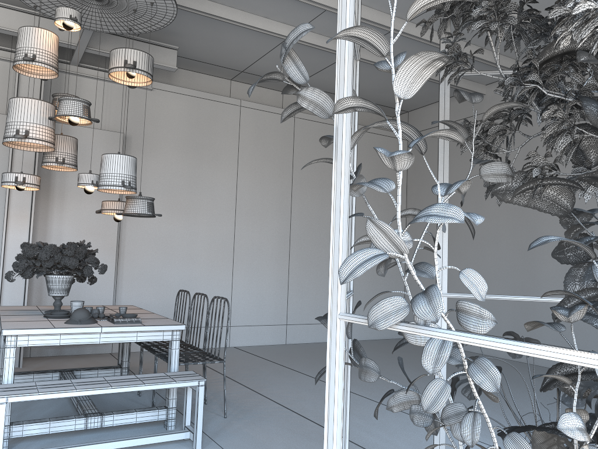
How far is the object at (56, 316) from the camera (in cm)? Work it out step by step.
Opposite edges: (43, 316), (70, 316)
Actual size ≈ 21.2 cm
Size in the image = 70 − 43 = 27 px
Focal length ≈ 520 px
Distance from the camera = focal length × actual size ÷ size in the image = 520 × 21.2 ÷ 27 = 408.3 cm
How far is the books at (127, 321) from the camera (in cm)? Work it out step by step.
Opposite edges: (109, 321), (141, 321)
Actual size ≈ 25.2 cm
Size in the image = 141 − 109 = 32 px
Distance from the camera = focal length × actual size ÷ size in the image = 520 × 25.2 ÷ 32 = 409.5 cm
